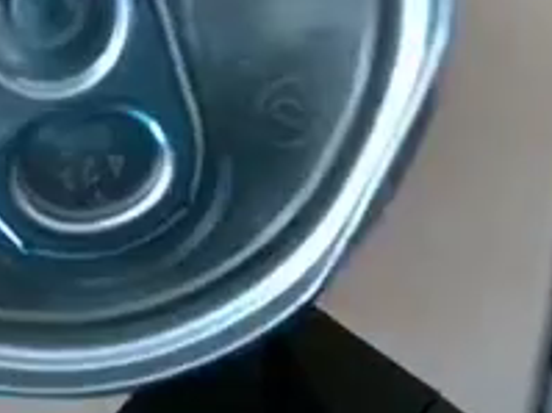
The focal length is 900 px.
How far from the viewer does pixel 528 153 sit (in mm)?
198

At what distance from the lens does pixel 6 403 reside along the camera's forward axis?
191 millimetres

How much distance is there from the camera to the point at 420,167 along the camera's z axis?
0.195 m

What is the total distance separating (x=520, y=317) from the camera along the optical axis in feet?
0.676

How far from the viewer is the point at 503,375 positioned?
0.684 ft

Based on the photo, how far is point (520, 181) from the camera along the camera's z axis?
0.655 ft

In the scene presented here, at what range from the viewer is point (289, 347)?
88 millimetres
